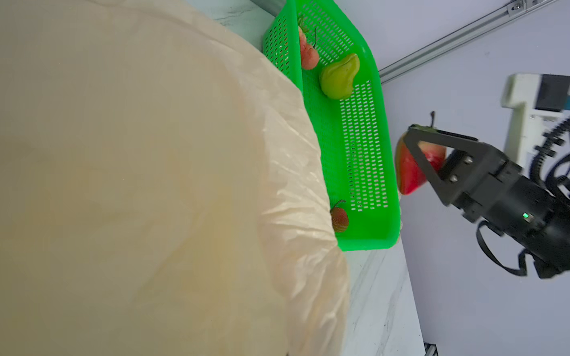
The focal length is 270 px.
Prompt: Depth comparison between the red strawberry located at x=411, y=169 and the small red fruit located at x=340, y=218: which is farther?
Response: small red fruit

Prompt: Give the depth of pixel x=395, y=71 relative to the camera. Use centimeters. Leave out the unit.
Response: 75.3

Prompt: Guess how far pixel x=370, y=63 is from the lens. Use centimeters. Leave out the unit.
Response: 52.5

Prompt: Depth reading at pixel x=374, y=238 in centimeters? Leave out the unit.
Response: 45.9

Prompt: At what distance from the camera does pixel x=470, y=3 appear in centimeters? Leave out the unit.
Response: 55.0

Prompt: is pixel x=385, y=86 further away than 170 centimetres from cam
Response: No.

